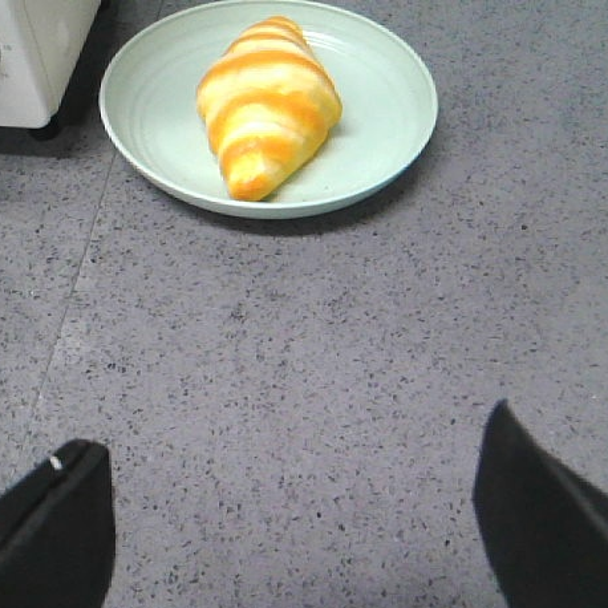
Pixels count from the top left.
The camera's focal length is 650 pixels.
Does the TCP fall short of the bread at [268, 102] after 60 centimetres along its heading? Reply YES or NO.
NO
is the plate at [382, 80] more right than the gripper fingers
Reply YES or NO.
YES
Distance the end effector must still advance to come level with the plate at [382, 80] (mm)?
345 millimetres
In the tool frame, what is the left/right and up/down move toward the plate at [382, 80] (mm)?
62 millimetres to the right and 57 millimetres up
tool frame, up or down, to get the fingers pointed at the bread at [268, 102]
up
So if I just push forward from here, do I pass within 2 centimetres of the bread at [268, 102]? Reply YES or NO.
NO
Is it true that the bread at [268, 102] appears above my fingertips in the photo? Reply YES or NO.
YES
